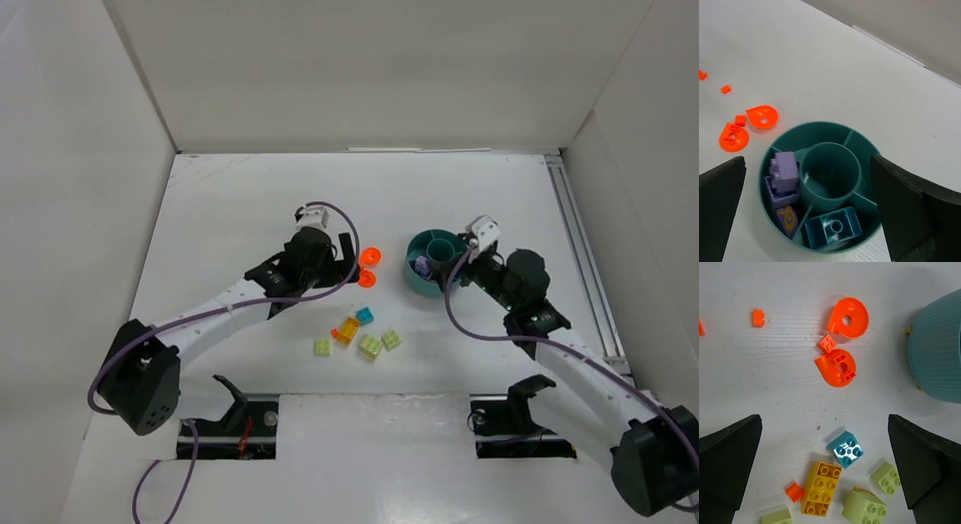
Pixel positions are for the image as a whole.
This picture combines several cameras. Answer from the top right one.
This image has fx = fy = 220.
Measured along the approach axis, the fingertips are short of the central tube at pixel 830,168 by 2.4 in.
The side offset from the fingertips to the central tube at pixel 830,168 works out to 1.0 in right.
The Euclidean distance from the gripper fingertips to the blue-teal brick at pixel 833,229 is 4.1 in.
